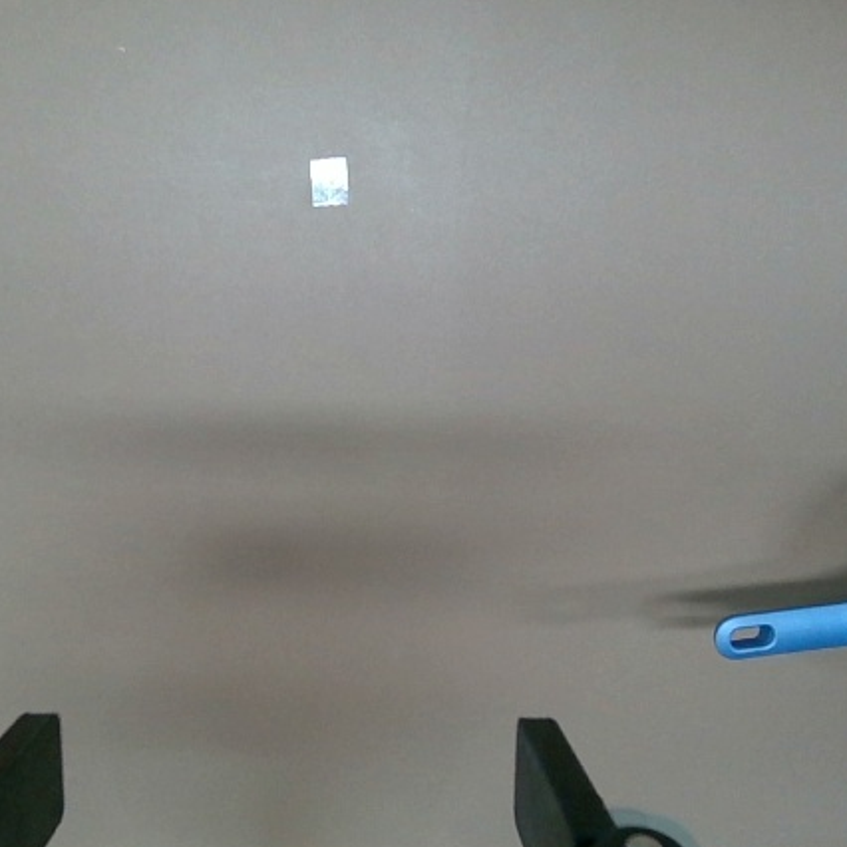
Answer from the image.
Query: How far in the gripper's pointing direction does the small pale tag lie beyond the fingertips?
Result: 38 cm
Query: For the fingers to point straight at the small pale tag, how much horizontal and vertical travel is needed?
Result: 0 cm right / 20 cm up
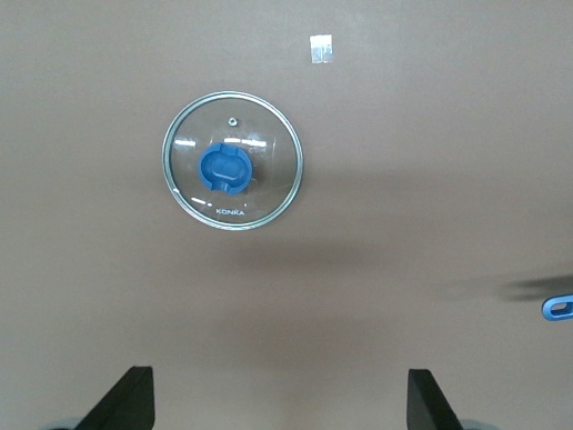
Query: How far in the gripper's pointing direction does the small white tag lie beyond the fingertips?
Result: 36 cm
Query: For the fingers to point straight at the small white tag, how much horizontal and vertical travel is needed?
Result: 3 cm right / 22 cm up
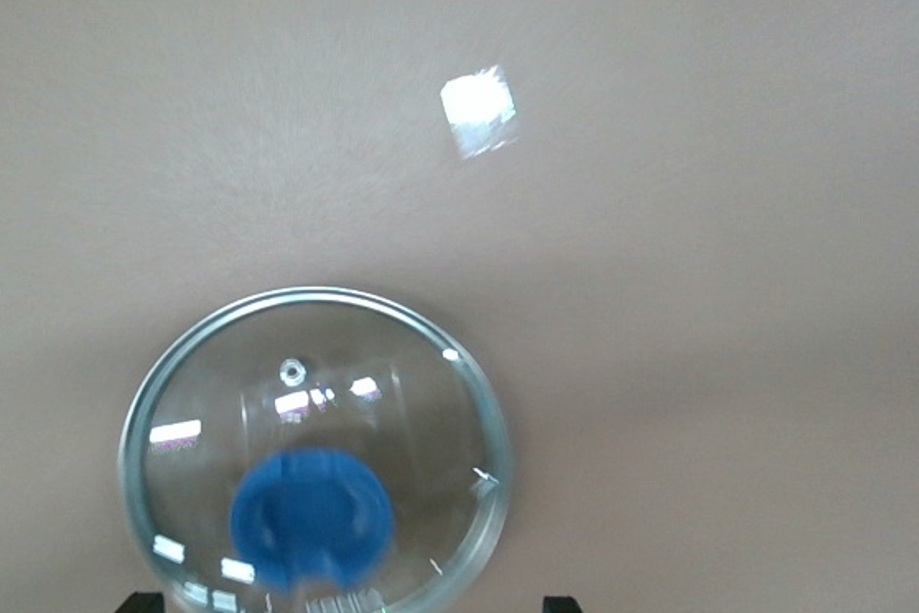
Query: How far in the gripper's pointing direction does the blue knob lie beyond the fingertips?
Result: 7 cm
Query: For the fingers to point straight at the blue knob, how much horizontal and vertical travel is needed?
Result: 2 cm left / 0 cm up
